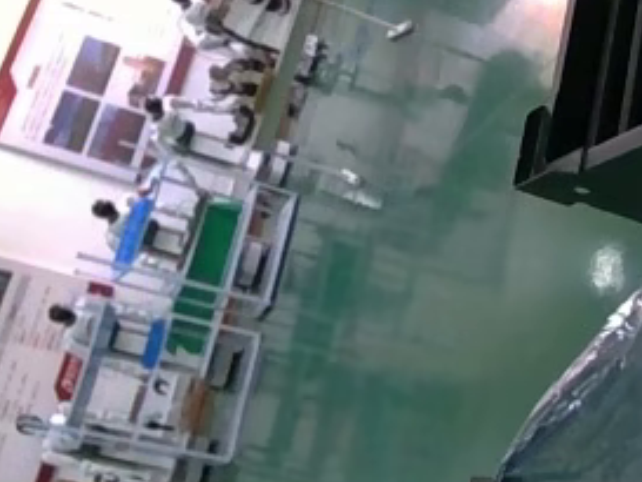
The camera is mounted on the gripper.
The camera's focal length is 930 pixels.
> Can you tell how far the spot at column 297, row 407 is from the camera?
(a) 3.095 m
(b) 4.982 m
b
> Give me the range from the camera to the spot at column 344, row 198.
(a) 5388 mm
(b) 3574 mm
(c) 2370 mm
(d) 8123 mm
a
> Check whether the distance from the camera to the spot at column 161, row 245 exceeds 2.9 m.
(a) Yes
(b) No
a
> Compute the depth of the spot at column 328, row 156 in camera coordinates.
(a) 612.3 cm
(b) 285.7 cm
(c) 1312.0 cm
a
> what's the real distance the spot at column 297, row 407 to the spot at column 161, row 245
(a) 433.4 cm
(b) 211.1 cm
b
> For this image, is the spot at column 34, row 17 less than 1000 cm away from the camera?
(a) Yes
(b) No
a
